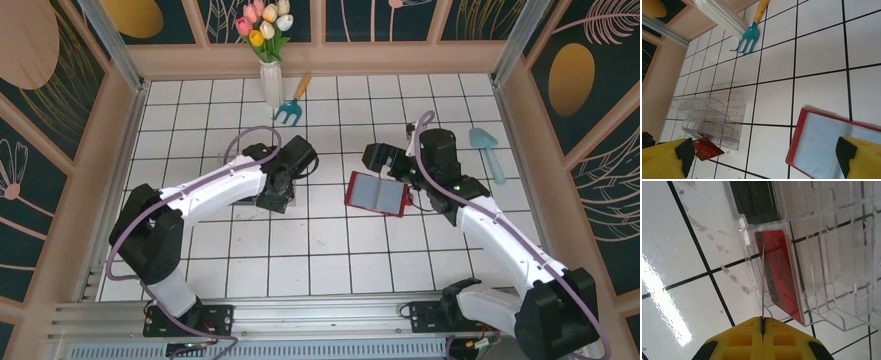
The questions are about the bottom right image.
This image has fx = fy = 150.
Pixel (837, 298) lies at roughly 212 millimeters from the camera.
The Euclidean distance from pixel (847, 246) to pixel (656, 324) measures 244 millimeters.
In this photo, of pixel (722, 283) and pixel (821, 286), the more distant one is pixel (821, 286).
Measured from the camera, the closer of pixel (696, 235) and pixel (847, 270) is pixel (696, 235).
